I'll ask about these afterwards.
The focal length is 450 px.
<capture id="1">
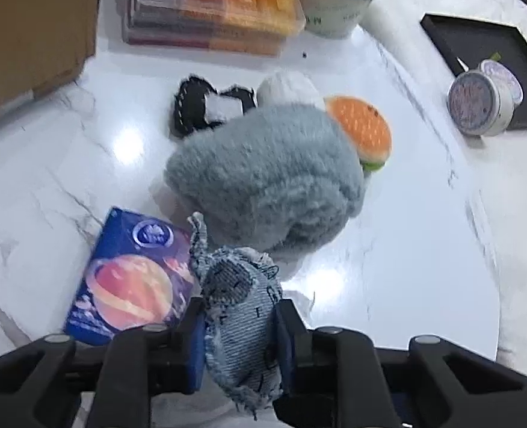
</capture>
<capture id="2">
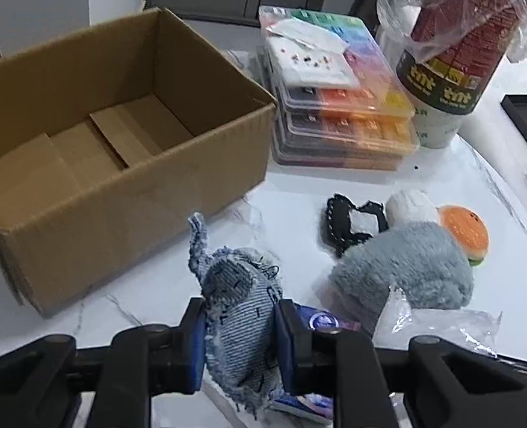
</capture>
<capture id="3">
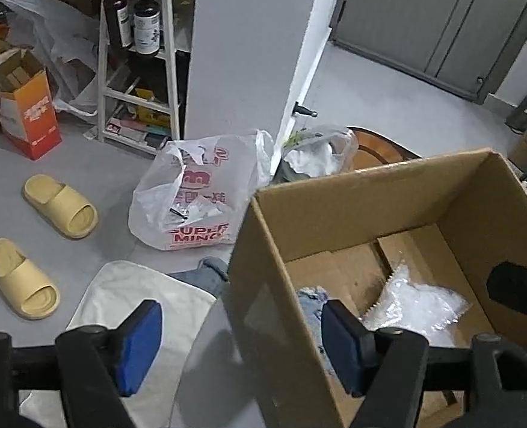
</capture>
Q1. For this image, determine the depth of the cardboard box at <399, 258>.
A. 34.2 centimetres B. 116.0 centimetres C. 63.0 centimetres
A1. A.

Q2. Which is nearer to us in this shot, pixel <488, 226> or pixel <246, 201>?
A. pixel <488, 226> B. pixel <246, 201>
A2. A.

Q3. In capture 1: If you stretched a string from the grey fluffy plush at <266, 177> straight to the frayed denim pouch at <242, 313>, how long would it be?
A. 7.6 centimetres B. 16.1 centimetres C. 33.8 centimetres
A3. A.

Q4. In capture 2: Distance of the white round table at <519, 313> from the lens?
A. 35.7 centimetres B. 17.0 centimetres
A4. A.

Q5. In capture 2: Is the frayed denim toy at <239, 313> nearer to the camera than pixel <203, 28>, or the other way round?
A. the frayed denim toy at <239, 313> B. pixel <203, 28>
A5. A.

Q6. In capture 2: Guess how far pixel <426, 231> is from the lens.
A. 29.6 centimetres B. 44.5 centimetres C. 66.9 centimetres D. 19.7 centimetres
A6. A.

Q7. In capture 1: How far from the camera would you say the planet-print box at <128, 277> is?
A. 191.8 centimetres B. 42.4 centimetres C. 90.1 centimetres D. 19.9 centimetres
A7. D.

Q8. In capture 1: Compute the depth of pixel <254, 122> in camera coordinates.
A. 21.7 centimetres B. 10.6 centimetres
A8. A.

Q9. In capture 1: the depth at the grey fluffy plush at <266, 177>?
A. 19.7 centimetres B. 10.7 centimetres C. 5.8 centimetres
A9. A.

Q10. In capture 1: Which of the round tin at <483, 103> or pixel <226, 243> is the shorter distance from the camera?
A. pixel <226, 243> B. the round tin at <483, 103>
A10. A.

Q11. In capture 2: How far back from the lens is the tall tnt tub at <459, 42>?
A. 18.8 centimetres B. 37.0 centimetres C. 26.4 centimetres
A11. B.

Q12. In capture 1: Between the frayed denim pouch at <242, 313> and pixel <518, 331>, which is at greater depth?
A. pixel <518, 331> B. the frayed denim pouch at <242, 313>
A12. A.

